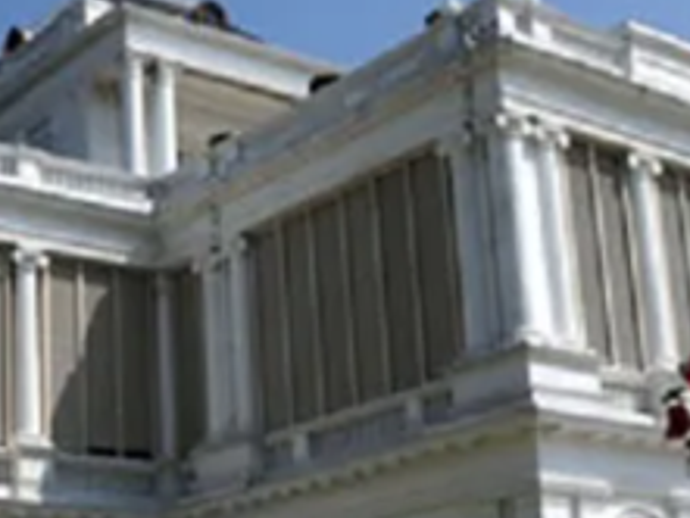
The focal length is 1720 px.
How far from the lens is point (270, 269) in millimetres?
28822

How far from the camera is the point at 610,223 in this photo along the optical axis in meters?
26.8

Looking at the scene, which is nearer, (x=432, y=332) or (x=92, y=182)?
(x=432, y=332)

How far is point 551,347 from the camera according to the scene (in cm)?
2427

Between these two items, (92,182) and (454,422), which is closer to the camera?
(454,422)

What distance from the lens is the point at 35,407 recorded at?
28.5 metres

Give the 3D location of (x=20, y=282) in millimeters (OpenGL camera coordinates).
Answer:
(-5548, -401, -29030)

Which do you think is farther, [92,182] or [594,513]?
[92,182]

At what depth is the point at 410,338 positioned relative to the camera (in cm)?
2634

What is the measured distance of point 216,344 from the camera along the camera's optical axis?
2932 cm

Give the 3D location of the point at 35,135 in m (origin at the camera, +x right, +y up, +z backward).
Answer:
(-6.77, 2.70, -37.25)

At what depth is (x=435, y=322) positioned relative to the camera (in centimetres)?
2601

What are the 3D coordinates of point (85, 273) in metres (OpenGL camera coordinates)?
(-4.56, -0.25, -30.00)

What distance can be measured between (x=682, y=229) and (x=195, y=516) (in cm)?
918

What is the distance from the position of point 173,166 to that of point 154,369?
563 centimetres

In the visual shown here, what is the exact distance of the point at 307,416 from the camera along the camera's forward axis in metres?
27.7

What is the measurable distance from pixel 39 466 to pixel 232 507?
328cm

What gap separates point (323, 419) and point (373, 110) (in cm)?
492

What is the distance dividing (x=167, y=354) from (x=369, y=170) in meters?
5.57

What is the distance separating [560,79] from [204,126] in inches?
481

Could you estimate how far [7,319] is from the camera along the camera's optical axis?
94.6 feet
